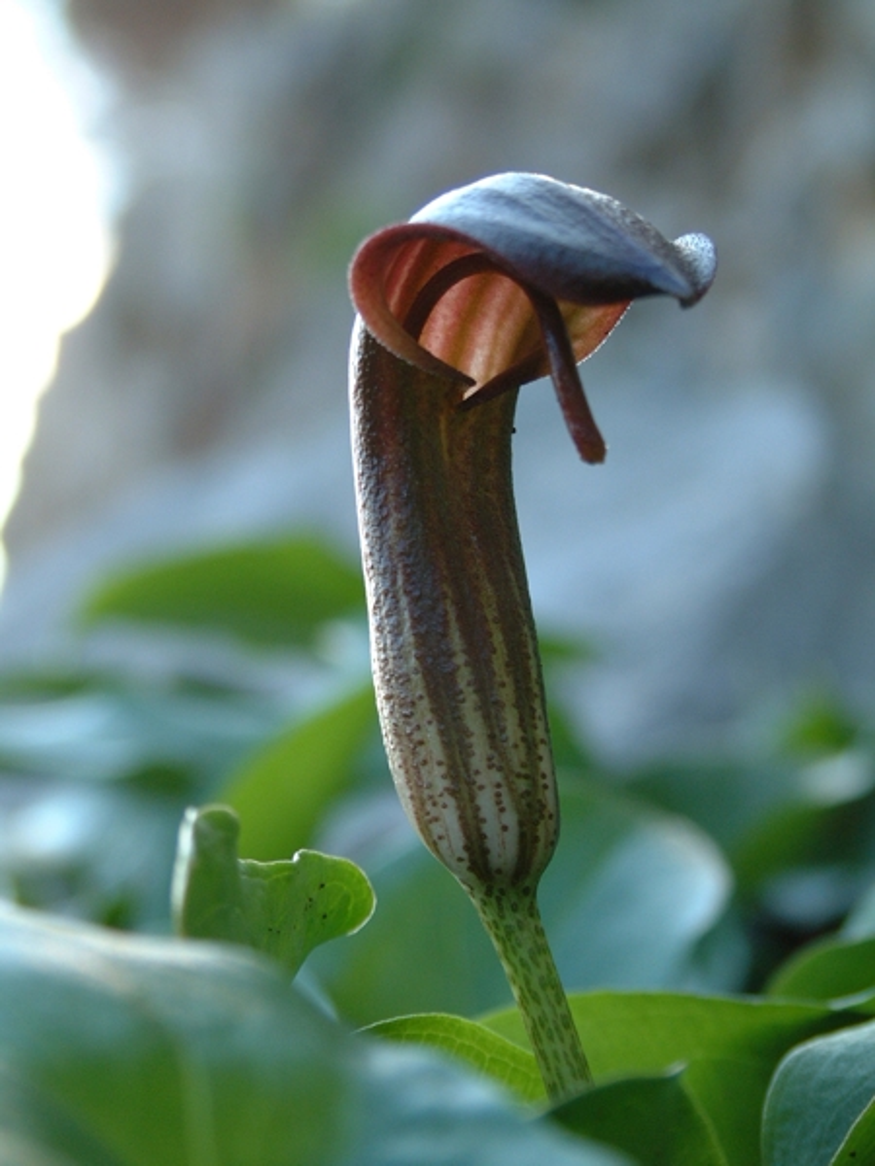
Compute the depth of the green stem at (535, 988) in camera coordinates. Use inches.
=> 4.7 inches
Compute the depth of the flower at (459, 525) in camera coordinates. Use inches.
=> 4.8 inches
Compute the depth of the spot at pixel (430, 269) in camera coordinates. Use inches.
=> 4.7 inches
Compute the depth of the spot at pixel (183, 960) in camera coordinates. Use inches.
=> 3.8 inches
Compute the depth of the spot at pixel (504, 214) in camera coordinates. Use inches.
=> 4.3 inches
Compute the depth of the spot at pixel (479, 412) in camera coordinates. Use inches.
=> 4.9 inches
